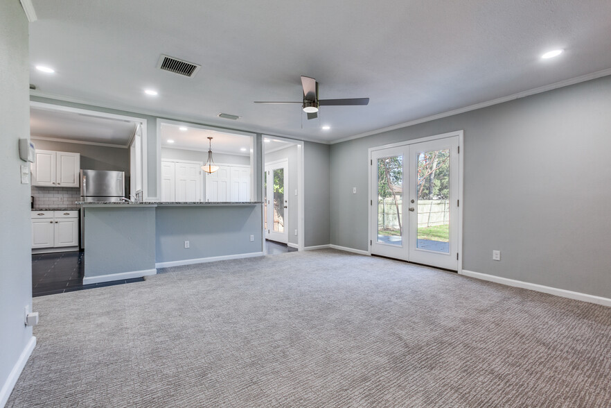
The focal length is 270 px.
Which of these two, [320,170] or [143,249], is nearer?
[143,249]

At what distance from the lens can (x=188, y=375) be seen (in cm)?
165

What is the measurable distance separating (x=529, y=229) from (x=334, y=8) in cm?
334

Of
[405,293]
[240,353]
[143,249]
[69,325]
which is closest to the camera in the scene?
[240,353]

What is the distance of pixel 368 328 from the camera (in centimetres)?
226

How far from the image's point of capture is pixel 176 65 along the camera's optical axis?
2738 millimetres

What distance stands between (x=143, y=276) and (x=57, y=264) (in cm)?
205

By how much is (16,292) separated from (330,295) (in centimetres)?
252

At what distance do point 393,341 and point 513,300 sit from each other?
1.79m

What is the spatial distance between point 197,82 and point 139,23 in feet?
3.34

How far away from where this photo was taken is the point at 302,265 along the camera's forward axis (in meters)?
4.49

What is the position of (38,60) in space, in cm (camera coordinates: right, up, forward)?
(-259, 139, 265)

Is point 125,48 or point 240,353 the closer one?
point 240,353

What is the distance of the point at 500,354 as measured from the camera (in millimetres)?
1892

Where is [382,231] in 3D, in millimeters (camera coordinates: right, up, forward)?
(1443, -511, 5117)

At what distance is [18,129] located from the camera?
1.71 meters

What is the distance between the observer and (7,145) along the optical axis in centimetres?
155

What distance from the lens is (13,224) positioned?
5.32 ft

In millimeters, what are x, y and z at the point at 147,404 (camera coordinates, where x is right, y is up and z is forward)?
(-814, -1032, 1414)

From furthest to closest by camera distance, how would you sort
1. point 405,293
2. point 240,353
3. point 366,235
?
1. point 366,235
2. point 405,293
3. point 240,353

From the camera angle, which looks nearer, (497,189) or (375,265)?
(497,189)

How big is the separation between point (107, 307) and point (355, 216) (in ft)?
14.0

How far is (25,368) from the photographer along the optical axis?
1716 mm
